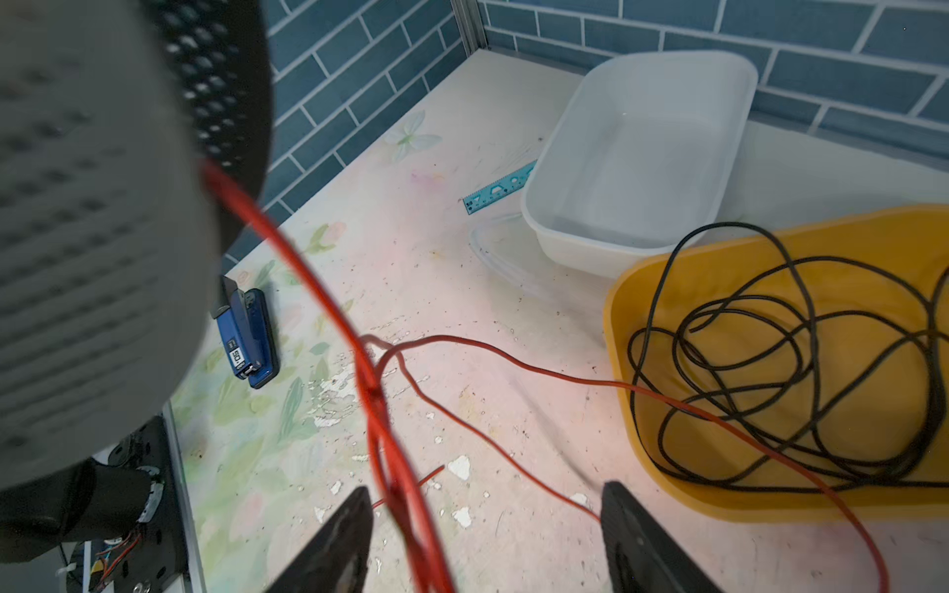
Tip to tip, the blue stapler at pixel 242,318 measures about 0.144 m.
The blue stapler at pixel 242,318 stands 0.053 m high.
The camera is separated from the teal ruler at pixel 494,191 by 0.433 m.
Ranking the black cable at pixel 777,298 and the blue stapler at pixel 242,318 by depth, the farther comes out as the blue stapler.
